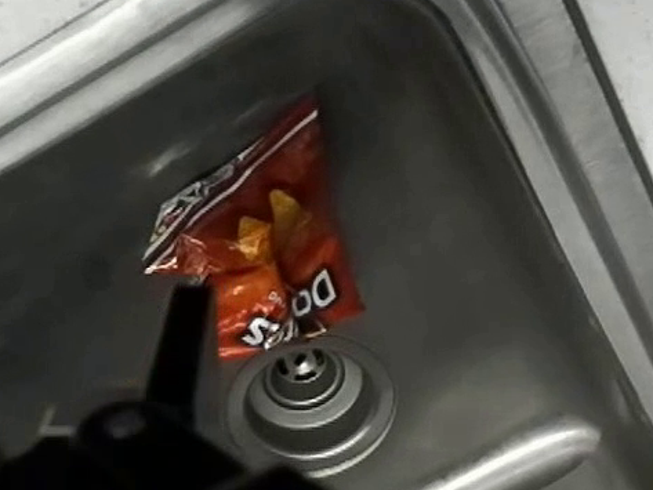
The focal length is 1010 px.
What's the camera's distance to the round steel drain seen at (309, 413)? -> 704 mm
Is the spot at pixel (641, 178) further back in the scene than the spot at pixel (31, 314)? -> no
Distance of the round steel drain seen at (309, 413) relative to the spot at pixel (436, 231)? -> 172 mm
